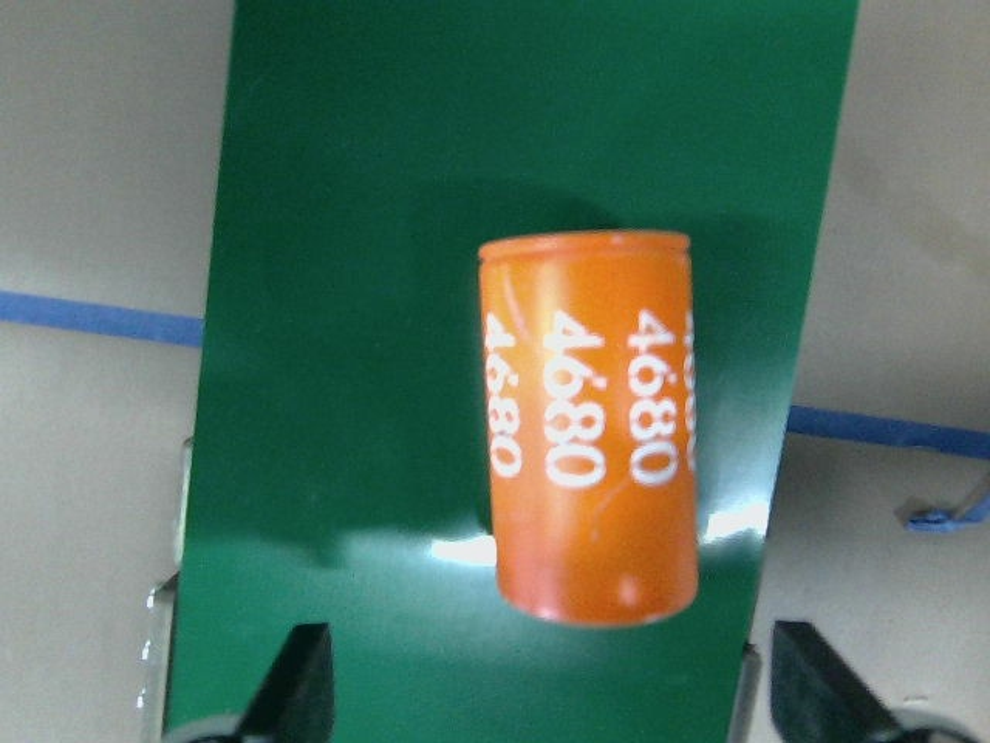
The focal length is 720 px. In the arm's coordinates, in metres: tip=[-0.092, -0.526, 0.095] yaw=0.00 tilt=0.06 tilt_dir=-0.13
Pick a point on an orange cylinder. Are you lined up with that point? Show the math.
Orange cylinder: pixel (585, 310)
Going straight down, the gripper lands at: (541, 585)
Error right in the image ~ 0.003 m
Error up in the image ~ 0.072 m
Image right, in the arm's axes = (cos(yaw), sin(yaw)) = (cos(0.00), sin(0.00)) = (1.000, 0.000)
Image up, in the arm's axes = (-sin(yaw), cos(yaw)) = (0.000, 1.000)
Move = error right * image right + error up * image up = 0.003 * (1.000, 0.000) + 0.072 * (0.000, 1.000) = (0.003, 0.072) m
Target = tip + move = (-0.092, -0.526) + (0.003, 0.072) = (-0.089, -0.454) m
Length of the move = sqrt(0.003**2 + 0.072**2) = 0.072 m
Lined up (within 0.02 m)? 0.072 >= 0.02, so no
